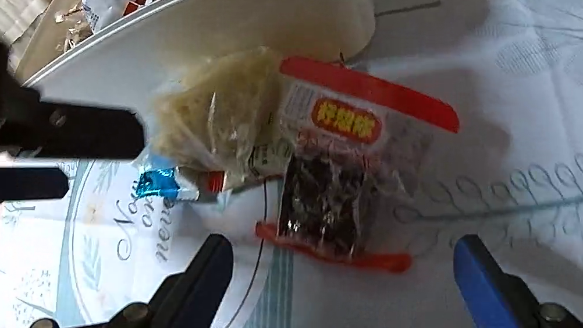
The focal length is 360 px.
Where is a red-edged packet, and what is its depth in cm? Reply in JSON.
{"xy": [359, 110], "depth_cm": 14.6}
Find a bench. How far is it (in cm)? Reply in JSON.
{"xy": [546, 104], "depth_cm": 16.6}
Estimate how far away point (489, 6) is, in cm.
20.0
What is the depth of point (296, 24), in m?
0.175
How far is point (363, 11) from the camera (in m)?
0.182
